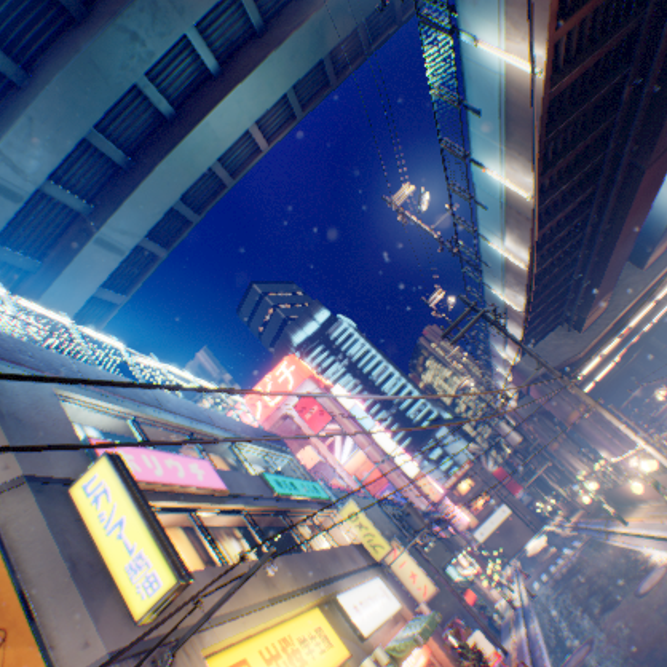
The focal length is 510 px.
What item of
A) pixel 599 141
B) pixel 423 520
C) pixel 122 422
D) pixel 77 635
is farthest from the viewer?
pixel 423 520

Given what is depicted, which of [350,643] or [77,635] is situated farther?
[350,643]

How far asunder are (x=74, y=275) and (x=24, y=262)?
6.76ft

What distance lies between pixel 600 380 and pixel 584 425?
39247mm

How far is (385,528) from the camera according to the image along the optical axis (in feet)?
106

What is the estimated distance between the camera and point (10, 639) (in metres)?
6.26

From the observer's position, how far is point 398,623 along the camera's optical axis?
1769 cm

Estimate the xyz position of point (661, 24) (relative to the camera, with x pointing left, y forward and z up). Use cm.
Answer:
(-791, 1223, 748)

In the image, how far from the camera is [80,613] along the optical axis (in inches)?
270

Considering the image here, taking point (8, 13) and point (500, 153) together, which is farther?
point (8, 13)

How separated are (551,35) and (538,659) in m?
19.6

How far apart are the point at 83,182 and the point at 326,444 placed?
40.4 meters

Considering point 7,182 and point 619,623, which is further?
point 7,182

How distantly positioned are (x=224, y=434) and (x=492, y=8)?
14274 mm

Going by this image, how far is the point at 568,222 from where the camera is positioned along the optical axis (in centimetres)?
2010

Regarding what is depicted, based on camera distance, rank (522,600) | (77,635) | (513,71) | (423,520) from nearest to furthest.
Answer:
(77,635) → (513,71) → (423,520) → (522,600)

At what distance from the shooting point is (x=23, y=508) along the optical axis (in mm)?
7573

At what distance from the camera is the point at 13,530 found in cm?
732

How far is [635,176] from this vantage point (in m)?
16.9

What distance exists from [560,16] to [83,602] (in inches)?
542

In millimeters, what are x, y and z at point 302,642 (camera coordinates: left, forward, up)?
(677, 11106, -6580)

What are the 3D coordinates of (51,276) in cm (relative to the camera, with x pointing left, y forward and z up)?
(1278, 2290, 260)

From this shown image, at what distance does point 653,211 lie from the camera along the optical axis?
2631cm
